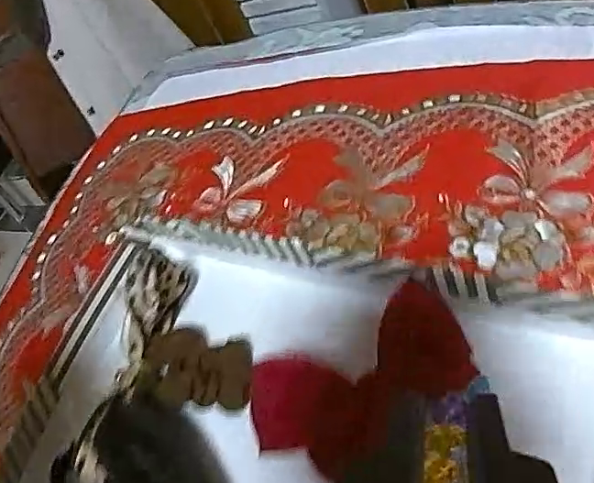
Pixel <366, 390> lies at roughly 0.25 meters from the camera.
Pixel <453, 387> lies at roughly 0.24 meters from the camera.
Pixel <572, 430> lies at roughly 0.21 meters from the camera.
Pixel <541, 378> lies at roughly 0.23 meters from the camera.
Pixel <62, 455> lies at roughly 0.32 meters from the camera.
Pixel <363, 75> lies at roughly 0.45 meters from the camera.
The Euclidean distance from pixel <366, 390> to pixel <62, 455> measures 0.21 meters.
The distance between the lens and pixel <308, 384> is 0.25 meters.
